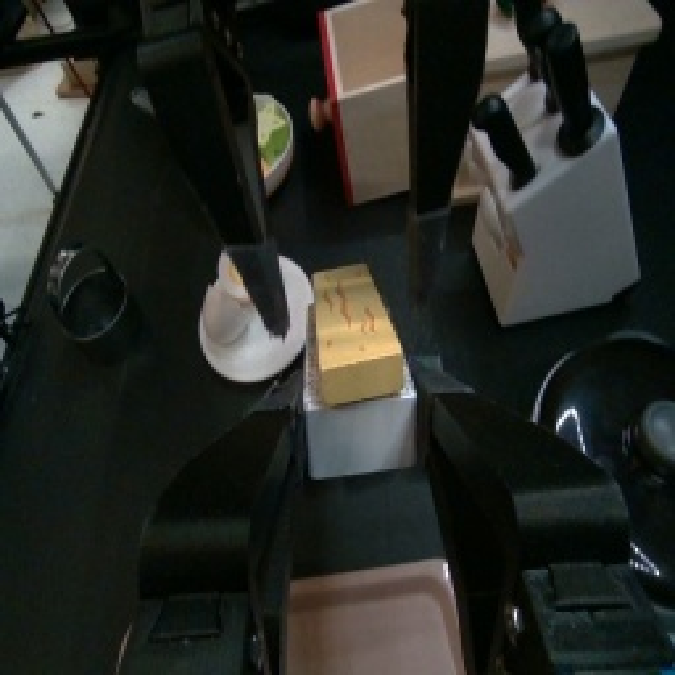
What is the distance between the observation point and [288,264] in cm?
35.5

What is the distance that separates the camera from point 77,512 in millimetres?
278

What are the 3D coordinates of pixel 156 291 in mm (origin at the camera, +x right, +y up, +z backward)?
(-161, 29, -363)

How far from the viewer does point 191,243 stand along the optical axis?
38.7 cm

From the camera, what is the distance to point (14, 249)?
1255mm

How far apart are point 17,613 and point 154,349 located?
0.153 m

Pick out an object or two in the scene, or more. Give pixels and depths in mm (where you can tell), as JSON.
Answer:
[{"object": "white knife block", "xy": [555, 188]}, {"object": "red box", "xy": [396, 83]}, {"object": "small white plate", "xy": [251, 362], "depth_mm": 314}]

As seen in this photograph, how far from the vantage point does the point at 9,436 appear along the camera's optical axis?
308 millimetres

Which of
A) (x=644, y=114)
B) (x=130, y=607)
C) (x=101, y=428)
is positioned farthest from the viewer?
(x=644, y=114)

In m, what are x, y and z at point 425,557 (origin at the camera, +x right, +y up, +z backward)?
(0.052, -0.101, -0.251)

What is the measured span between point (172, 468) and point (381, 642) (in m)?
0.163

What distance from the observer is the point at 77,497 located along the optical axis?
0.283 meters

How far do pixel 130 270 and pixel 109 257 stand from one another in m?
0.028

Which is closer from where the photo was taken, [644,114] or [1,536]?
[1,536]

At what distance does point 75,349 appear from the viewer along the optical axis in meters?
0.340

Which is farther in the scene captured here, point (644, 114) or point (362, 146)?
point (644, 114)

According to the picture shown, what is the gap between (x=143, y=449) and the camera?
0.296 meters

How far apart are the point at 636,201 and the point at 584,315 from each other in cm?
11.9
